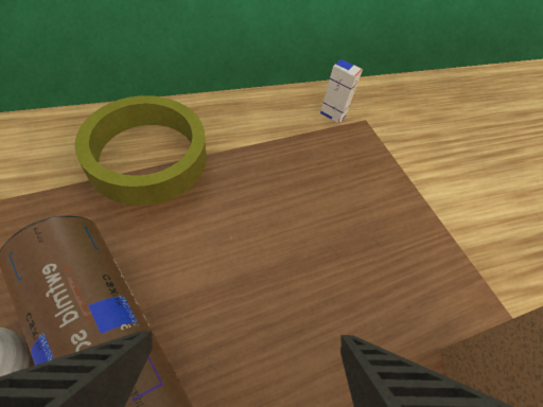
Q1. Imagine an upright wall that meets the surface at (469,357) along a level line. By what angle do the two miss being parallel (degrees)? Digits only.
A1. 0

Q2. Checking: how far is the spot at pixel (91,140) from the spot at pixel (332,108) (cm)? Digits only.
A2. 20.8

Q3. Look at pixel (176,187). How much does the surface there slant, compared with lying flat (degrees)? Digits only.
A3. 90

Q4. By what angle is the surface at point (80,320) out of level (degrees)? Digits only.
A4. 5

